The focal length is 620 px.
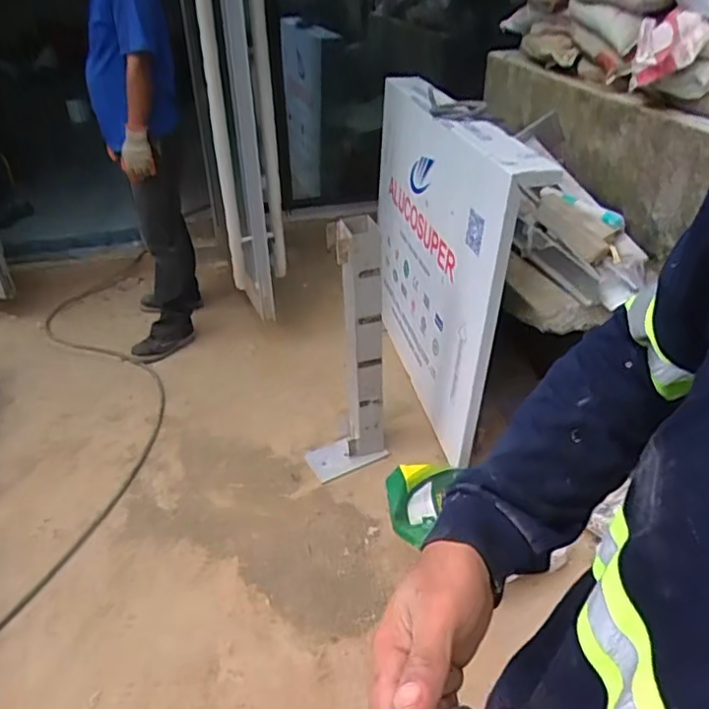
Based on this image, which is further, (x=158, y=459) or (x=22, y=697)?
(x=158, y=459)

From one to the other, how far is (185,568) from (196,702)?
1.198 feet

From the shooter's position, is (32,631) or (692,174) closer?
(32,631)

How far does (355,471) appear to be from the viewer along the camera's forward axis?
1.917 metres

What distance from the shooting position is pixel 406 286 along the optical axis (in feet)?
7.079

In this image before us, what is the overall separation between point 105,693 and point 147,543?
1.307 feet

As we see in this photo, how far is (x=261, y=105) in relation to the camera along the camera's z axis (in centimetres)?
273.1

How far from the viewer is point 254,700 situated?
53.28 inches

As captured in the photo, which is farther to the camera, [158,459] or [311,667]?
[158,459]

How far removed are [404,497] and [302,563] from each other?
1.112ft

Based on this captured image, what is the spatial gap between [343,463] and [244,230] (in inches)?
36.49

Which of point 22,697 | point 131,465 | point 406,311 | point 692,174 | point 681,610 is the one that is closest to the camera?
point 681,610

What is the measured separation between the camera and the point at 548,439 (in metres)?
0.415

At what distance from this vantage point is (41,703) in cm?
133.0

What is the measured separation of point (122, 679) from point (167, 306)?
140.8cm

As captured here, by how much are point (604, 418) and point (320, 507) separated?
4.866 feet

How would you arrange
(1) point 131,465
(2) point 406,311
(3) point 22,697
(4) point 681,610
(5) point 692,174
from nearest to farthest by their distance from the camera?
1. (4) point 681,610
2. (3) point 22,697
3. (5) point 692,174
4. (1) point 131,465
5. (2) point 406,311

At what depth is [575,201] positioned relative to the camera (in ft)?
5.675

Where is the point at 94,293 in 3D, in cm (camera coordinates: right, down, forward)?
(-112.8, -26.2, 268.4)

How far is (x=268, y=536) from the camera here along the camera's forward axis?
5.584ft

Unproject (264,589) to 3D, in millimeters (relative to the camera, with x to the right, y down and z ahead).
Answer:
(-235, 612, 1617)

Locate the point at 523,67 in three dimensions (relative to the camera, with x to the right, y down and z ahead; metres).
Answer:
(0.607, -1.032, 2.229)

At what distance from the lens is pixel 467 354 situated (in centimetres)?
170.6
